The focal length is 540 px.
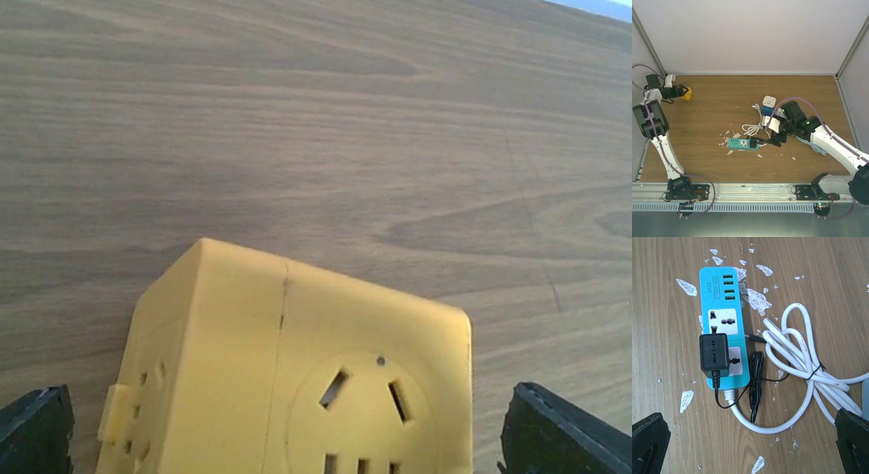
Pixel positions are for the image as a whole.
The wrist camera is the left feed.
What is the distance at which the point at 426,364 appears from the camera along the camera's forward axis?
10.3cm

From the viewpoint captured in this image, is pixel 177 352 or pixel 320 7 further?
pixel 320 7

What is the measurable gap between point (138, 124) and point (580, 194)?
19.9 centimetres

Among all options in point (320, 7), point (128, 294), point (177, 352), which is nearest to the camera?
point (177, 352)

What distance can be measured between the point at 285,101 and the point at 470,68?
10.1cm

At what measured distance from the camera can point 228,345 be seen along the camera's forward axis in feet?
0.279

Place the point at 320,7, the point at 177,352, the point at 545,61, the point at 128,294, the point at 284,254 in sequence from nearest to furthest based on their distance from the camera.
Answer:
1. the point at 177,352
2. the point at 128,294
3. the point at 284,254
4. the point at 320,7
5. the point at 545,61

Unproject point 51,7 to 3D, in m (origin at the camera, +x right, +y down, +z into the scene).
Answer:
(-0.078, -0.068, 0.151)

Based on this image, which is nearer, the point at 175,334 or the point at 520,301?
the point at 175,334

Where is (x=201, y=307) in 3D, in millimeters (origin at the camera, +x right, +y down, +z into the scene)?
(-18, 11, 85)

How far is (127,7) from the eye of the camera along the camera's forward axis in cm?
16.4

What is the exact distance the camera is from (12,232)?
12.8 cm

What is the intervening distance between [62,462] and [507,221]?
182 millimetres

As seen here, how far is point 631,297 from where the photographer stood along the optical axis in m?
0.245

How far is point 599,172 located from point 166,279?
23.2 centimetres

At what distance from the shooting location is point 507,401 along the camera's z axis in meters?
0.190

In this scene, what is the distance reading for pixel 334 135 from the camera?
0.620 feet

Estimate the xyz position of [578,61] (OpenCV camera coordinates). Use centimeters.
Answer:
(13.7, -9.2, 28.7)

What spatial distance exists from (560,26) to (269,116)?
0.649 ft

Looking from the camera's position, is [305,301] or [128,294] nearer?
[305,301]

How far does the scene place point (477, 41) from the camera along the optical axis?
24.9 centimetres

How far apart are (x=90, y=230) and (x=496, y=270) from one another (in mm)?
146

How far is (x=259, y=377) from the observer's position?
86 mm
